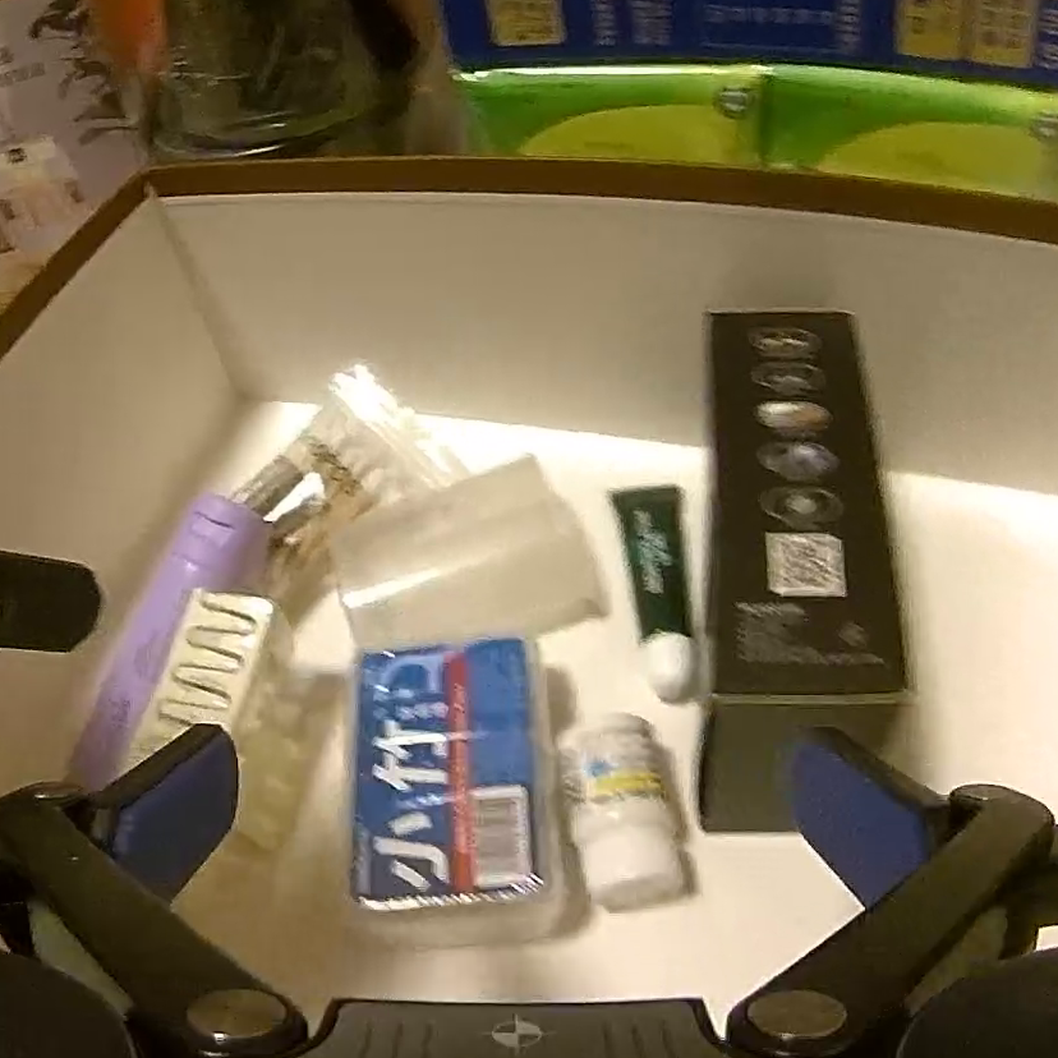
Measured point to point, the small white bottle at <620, 817> and the small green lip balm tube at <648, 516> are 114 millimetres apart.
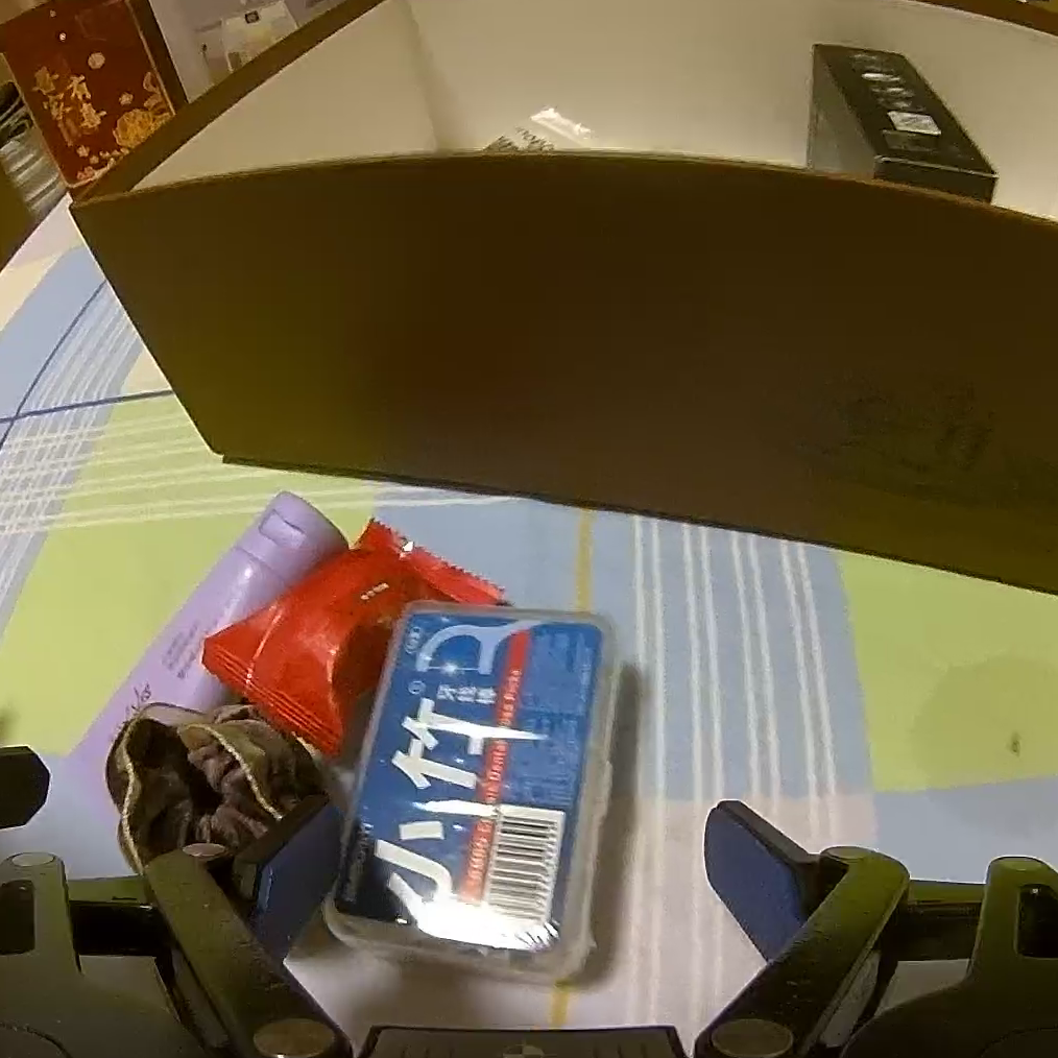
Measured point to point, the blue label at <462, 835> and the brown box at <1054, 387> are 164 millimetres apart.
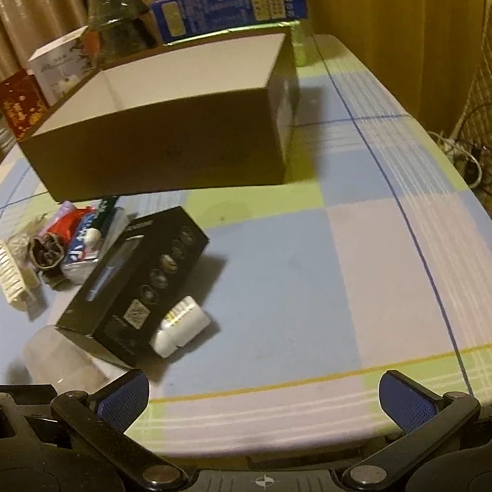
Measured point to point, the small white bottle at <185, 320> and the blue carton at <250, 1> are 569 millimetres apart.
